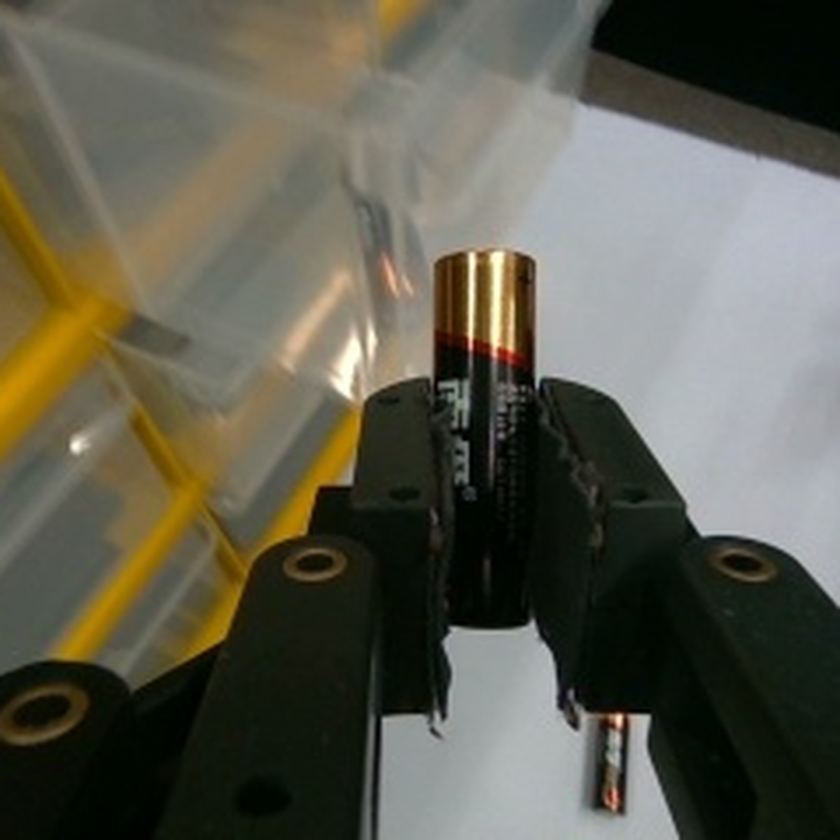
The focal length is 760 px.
Along whichever side is longest, how long is the battery @ (484, 404)?
=> It's about 1.8 inches long.
Let me know the depth of the battery @ (484, 404).
=> 3.6 inches from the camera.
